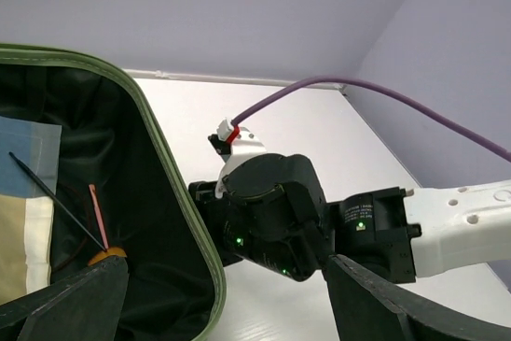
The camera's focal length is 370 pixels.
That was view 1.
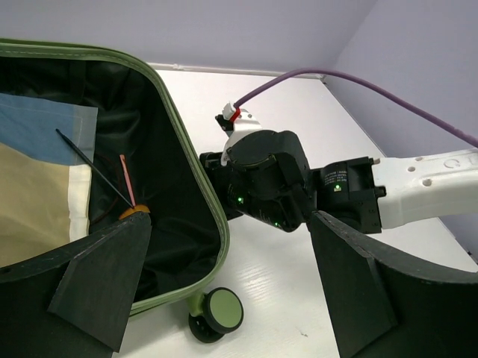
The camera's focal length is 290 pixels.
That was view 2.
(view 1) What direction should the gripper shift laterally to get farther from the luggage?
Right
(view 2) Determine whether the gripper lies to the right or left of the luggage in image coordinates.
Right
